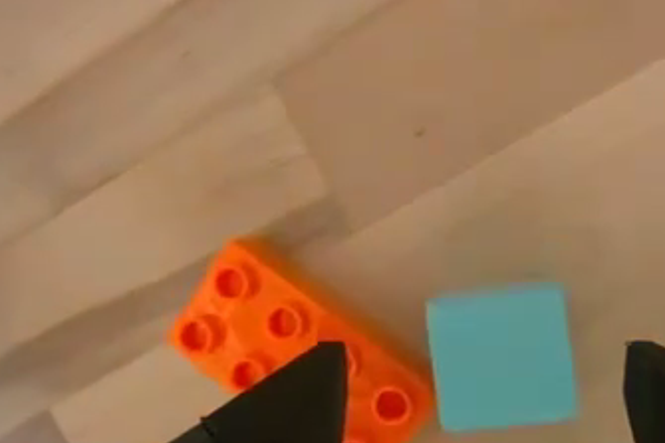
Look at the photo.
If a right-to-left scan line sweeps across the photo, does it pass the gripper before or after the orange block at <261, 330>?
before
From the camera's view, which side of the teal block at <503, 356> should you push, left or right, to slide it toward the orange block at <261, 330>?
right
